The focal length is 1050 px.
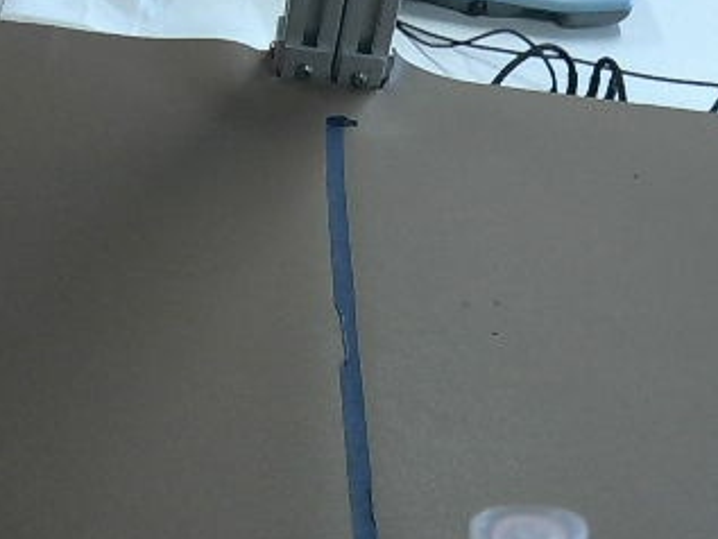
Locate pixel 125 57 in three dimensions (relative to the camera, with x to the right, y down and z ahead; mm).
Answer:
(-132, -121, 615)

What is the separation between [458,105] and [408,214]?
0.112 m

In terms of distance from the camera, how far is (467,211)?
576 millimetres

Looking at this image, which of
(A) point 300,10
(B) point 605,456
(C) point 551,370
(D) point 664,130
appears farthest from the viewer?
(D) point 664,130

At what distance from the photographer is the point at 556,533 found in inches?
6.22

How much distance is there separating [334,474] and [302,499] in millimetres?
18

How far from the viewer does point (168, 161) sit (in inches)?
22.02

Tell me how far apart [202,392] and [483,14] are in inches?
22.26

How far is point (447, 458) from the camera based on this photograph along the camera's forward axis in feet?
1.495

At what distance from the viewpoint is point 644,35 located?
3.166 ft

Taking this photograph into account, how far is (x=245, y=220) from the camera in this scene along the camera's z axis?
1.765ft

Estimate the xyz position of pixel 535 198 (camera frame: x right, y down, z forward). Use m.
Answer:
(0.101, -0.041, 0.595)

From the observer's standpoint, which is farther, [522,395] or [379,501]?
[522,395]

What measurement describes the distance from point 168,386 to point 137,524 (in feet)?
0.223

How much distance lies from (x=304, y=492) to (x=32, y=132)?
24.9 centimetres

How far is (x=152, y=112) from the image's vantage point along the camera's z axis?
58.5cm

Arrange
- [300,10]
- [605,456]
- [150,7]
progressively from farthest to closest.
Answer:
[150,7], [300,10], [605,456]

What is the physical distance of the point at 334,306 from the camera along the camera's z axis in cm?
50.7

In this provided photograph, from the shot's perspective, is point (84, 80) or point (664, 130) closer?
point (84, 80)

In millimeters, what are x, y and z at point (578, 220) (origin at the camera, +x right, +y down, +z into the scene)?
(124, -28, 587)

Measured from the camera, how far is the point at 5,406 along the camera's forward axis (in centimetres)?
43.7

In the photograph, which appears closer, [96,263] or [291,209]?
[96,263]

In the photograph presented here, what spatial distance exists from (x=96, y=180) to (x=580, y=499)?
28.3 cm
